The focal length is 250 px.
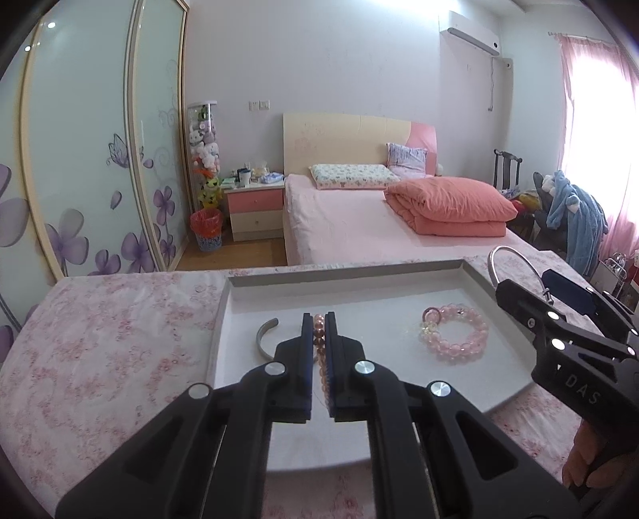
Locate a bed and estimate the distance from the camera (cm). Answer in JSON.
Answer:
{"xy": [360, 224], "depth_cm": 124.2}

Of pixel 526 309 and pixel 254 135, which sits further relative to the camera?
pixel 254 135

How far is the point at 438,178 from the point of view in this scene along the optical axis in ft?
4.161

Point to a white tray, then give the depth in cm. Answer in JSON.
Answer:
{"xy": [236, 304], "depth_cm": 27.0}

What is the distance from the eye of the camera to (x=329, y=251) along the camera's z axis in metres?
1.009

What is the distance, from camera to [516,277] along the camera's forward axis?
33.5 cm

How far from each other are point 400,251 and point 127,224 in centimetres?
140.9

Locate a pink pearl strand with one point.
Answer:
(319, 339)

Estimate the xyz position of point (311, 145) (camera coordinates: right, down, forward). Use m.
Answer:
(-0.058, -0.981, 1.929)

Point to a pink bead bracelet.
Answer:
(459,336)

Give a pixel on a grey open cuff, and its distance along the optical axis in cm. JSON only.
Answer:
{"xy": [262, 339], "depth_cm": 23.4}

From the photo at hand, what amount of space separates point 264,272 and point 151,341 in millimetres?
159

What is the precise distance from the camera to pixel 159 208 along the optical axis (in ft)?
4.544

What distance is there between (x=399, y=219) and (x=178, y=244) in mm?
1622

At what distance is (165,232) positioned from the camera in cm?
149.6

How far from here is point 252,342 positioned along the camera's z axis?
0.230m

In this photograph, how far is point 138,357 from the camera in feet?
0.641

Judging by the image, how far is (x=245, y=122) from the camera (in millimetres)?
1785

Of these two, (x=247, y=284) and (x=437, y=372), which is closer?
(x=437, y=372)

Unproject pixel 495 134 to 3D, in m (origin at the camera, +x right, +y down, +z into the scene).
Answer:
(2.174, -1.551, 2.130)

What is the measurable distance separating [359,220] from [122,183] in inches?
51.86

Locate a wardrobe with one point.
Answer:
(80,159)

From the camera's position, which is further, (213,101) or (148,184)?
(213,101)
